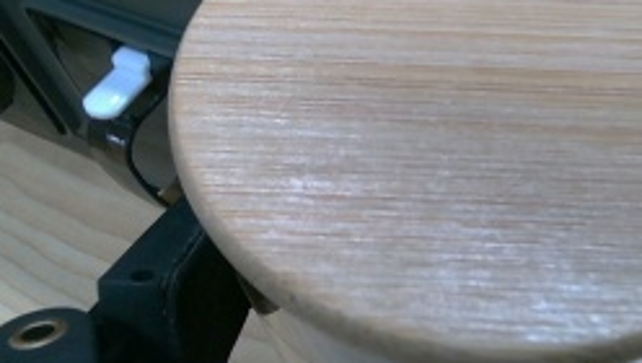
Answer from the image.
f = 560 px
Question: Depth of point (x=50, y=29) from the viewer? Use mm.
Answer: I'd say 180 millimeters.

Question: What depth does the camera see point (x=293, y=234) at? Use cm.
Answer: Roughly 5.4 centimeters from the viewpoint.

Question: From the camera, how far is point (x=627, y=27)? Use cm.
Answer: Looks like 6.3 centimeters.

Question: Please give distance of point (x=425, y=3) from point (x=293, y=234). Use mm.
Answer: About 34 millimeters apart.

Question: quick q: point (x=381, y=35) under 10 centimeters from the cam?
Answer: yes

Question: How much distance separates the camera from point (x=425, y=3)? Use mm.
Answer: It's about 68 millimeters away.

